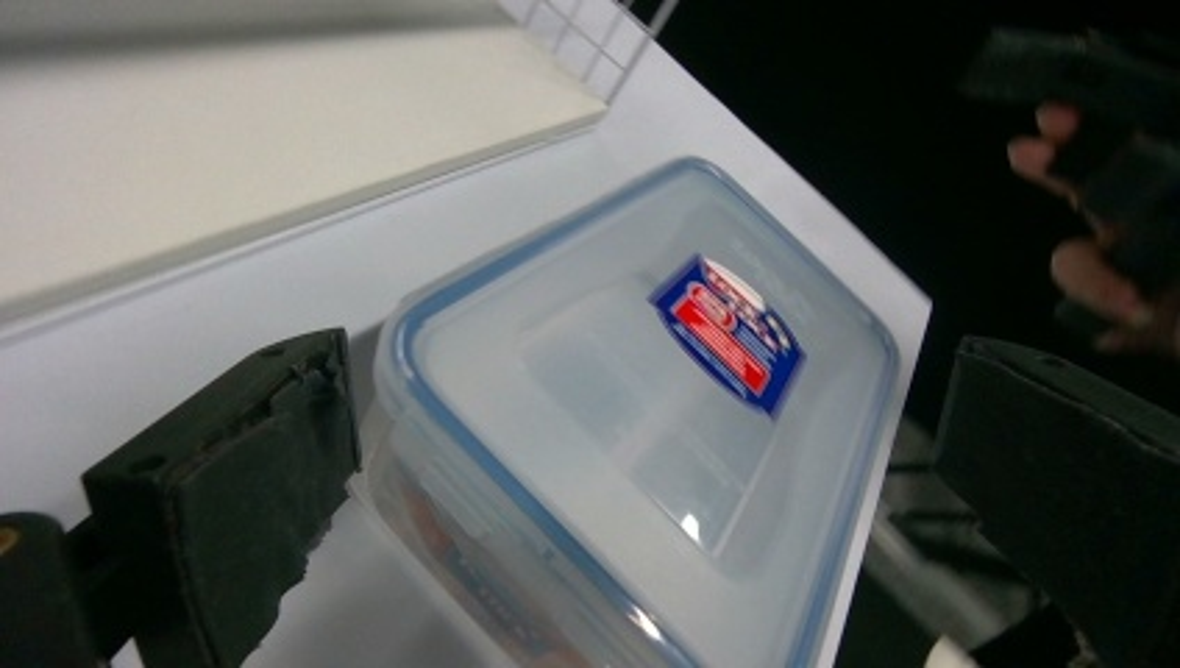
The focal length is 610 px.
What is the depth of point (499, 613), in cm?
14.7
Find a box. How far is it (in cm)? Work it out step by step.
Pixel: (633, 377)
Edge pixels: (472, 265), (827, 619)
Size in pixels = √((827 - 472)² + (619 - 265)²) = 501 px
Actual size ≈ 12.4 cm
Distance = focal length × actual size / size in pixels = 610 × 12.4 / 501 = 15.1 cm
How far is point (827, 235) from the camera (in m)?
0.463
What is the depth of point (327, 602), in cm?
15.5
